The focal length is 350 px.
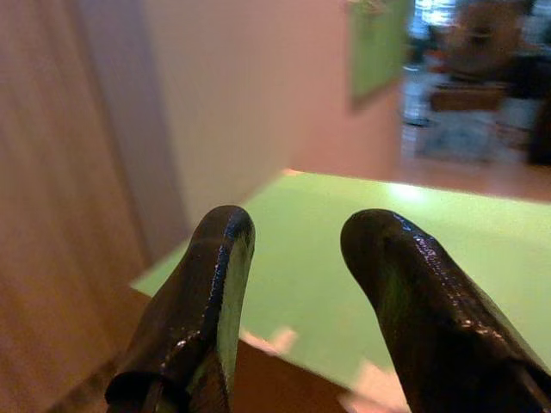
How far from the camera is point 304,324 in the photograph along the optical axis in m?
0.390

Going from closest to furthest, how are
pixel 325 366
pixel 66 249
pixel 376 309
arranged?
1. pixel 376 309
2. pixel 325 366
3. pixel 66 249

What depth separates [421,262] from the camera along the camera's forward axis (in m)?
0.070

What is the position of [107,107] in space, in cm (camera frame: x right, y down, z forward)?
(-26.9, -15.3, 55.9)

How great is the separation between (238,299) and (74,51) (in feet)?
1.973

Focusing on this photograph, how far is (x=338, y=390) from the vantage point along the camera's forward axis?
0.325 metres

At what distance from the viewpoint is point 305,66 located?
2.620 feet

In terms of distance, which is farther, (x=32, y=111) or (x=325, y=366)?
(x=32, y=111)

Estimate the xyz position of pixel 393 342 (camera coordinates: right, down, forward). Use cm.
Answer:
(2.7, 3.1, 7.8)

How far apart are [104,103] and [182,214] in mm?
217

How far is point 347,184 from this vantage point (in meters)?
0.735

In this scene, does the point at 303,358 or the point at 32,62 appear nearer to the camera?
the point at 303,358

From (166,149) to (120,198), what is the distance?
19.0 cm

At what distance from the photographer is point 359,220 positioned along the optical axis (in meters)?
0.096

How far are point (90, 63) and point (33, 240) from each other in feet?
0.951

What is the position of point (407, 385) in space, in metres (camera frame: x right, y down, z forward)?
(0.028, 0.039, 0.074)

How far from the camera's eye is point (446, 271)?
0.223 feet

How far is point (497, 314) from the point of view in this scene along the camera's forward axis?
2.47 inches

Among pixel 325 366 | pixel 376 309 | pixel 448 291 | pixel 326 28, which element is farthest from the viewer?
pixel 326 28

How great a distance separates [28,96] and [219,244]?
0.569m

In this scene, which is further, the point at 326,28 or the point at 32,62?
the point at 326,28

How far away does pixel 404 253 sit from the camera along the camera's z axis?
0.245 ft
